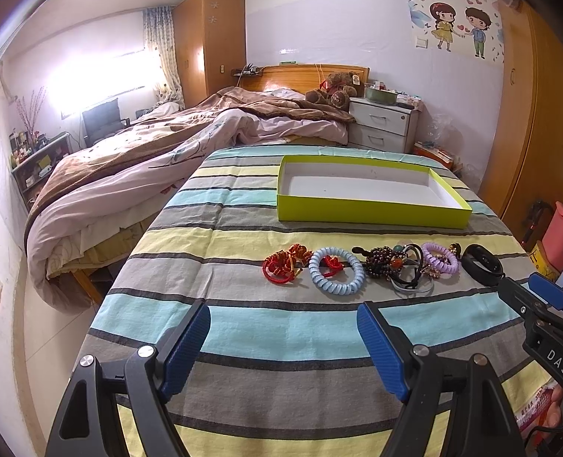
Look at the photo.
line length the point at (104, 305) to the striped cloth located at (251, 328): 6.1 inches.
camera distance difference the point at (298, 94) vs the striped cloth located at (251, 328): 59.2 inches.
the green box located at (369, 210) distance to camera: 10.0 inches.
